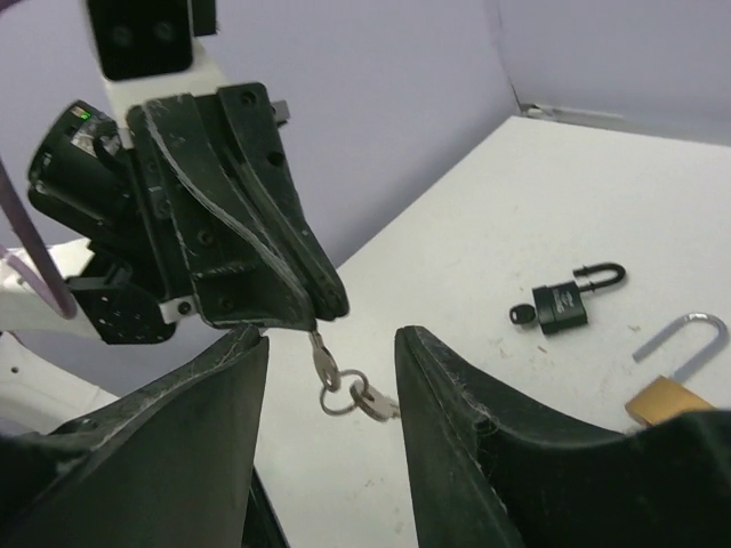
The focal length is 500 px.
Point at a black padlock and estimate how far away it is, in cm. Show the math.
Position in the image: (559, 305)
Edge pixels: (563, 283), (581, 325)
Apparent span = sqrt((581 - 563)^2 + (325 - 283)^2) = 46 px
Actual span: about 5.1 cm
Distance = focal length * actual span / apparent span = 500 * 5.1 / 46 = 55.4 cm
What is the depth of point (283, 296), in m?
0.176
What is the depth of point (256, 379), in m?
0.139
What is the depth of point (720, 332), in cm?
45.0
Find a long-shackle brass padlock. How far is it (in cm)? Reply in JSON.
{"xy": [664, 400], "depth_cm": 42.7}
